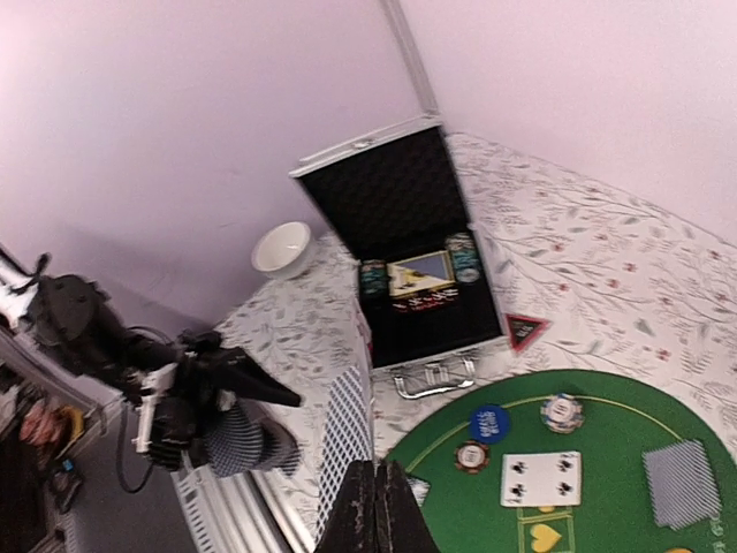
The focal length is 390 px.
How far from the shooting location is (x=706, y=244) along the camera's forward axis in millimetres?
434

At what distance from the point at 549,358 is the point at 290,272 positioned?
452 mm

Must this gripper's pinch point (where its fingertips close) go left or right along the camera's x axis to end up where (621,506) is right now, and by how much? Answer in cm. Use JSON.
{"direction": "right", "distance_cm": 26.2}

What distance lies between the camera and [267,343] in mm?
657

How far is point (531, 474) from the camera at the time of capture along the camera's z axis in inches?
14.52

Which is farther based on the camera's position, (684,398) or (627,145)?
(627,145)

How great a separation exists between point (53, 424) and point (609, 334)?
1.12m

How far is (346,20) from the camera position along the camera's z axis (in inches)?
25.47

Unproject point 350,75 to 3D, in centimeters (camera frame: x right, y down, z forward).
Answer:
(-3.9, -39.4, 71.2)

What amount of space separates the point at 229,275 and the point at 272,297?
0.12 m

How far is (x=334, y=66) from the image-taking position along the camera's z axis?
68.6 cm

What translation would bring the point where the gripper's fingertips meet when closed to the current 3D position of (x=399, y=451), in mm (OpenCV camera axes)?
(34, 165, 357)

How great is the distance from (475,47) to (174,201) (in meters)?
0.61

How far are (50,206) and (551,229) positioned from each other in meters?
0.84

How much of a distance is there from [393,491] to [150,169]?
26.99 inches

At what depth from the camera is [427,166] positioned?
508mm

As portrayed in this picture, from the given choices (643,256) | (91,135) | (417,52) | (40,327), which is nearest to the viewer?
(40,327)

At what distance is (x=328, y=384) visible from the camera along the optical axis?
1.829 ft

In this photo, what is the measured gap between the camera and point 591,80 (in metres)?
0.47

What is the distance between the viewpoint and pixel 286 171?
0.74 meters

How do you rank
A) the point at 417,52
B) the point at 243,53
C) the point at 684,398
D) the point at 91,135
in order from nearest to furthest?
the point at 684,398 < the point at 91,135 < the point at 243,53 < the point at 417,52

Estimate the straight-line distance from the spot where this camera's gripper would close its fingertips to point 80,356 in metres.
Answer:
0.25

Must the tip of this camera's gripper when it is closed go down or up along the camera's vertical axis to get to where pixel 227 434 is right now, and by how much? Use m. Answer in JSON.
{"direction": "down", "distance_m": 0.066}

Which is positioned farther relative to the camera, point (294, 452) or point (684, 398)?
point (684, 398)

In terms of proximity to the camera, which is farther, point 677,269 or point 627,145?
point 627,145

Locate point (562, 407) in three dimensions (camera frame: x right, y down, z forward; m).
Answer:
(0.209, 0.145, 0.377)

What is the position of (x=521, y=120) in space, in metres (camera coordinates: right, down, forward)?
(0.282, -0.287, 0.660)
